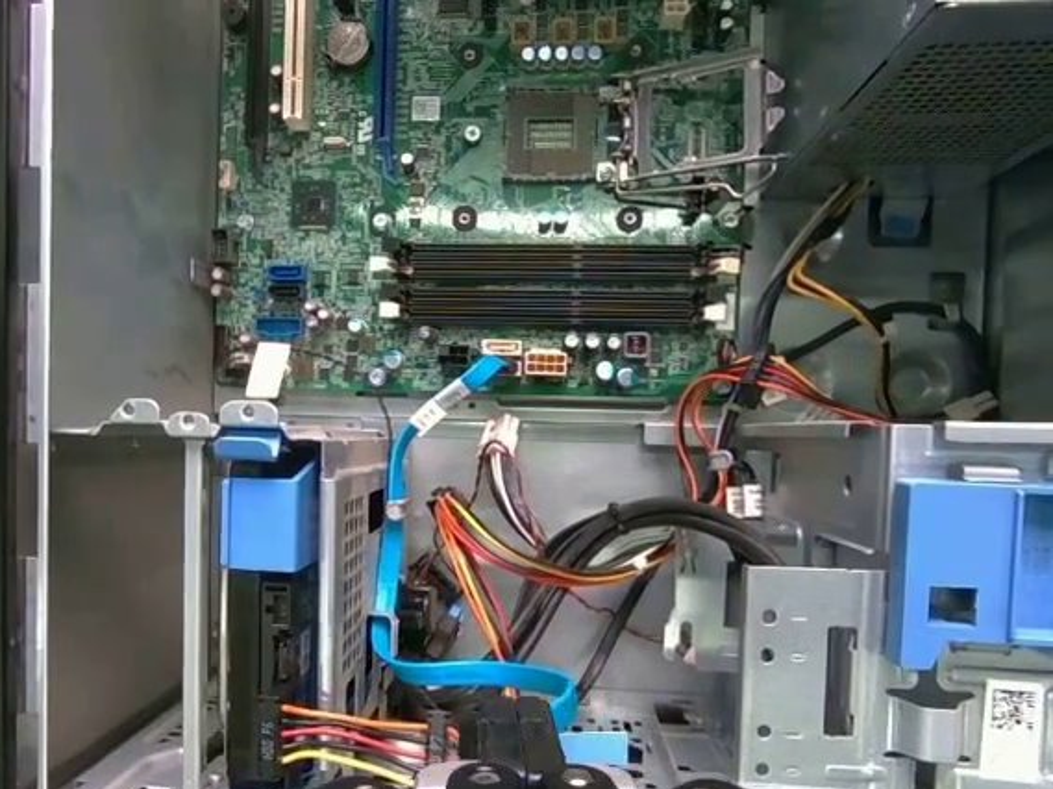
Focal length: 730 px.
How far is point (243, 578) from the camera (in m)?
0.21
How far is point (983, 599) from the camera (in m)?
0.17
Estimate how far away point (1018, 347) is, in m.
0.29
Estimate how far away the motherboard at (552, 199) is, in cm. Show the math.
Actual size ≈ 23.9 cm
Edge pixels: (219, 199), (744, 199)
Size in pixels = 744 − 219 = 525 px
Distance = focal length × actual size / size in pixels = 730 × 23.9 / 525 = 33.2 cm
